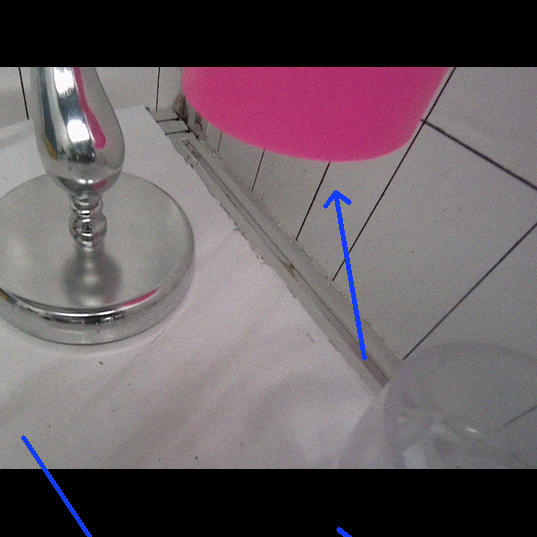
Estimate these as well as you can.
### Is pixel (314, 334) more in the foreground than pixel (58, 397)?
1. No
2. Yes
1.

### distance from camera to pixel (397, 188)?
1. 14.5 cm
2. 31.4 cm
2.

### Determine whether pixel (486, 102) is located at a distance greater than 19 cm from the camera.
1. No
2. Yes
2.

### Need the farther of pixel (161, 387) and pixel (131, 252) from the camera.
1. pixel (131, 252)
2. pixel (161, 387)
1.

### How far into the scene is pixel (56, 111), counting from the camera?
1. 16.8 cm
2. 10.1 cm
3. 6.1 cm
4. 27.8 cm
1.

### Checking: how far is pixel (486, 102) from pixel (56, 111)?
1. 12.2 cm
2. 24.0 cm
2.

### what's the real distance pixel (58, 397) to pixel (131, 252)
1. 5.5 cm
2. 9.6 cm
2.

